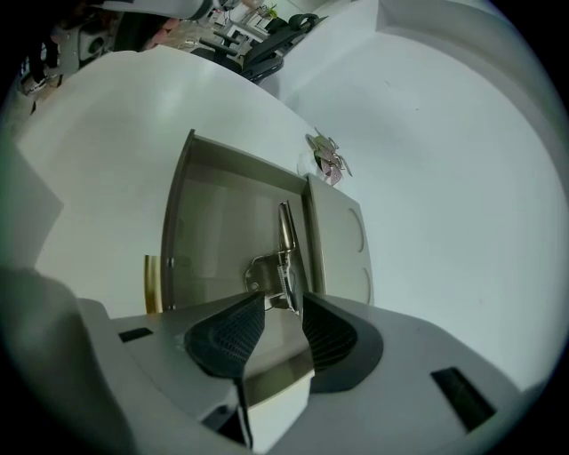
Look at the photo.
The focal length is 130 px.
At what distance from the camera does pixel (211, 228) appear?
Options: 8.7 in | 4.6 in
4.6 in
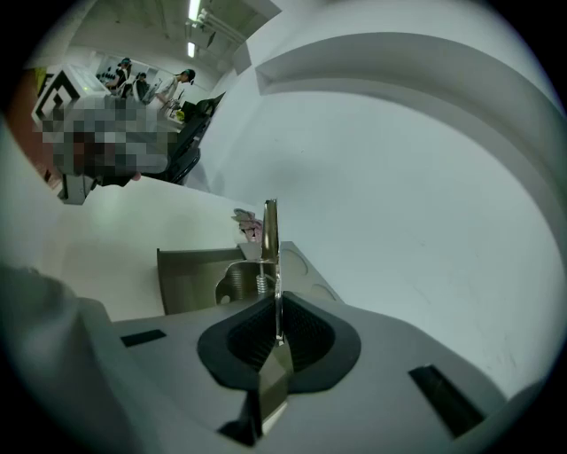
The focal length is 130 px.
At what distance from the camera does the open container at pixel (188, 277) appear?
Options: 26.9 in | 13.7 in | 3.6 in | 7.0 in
7.0 in
